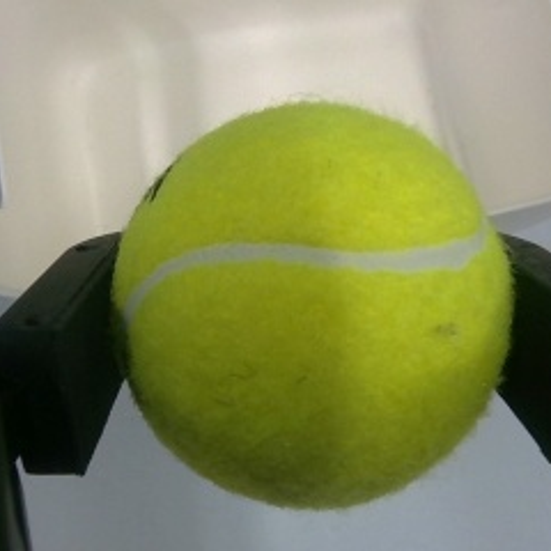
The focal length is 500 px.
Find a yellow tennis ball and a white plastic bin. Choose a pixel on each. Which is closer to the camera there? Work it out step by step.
Yellow tennis ball: pixel (311, 304), depth ~ 6.4 cm
White plastic bin: pixel (145, 79), depth ~ 30.0 cm
Depths: 6.4 < 30.0
Closer to the camera: yellow tennis ball
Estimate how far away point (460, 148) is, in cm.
29.7
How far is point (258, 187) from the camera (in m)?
0.068
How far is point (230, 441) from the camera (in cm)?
7.0
